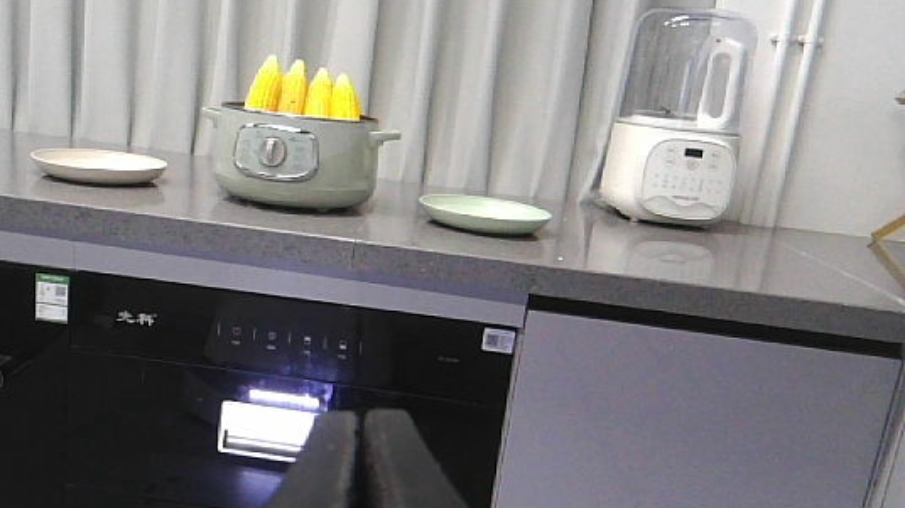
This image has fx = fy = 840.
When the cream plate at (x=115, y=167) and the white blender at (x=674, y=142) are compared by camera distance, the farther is the white blender.
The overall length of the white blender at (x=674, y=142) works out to 1 foot.
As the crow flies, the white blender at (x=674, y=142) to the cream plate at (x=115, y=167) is 3 feet.
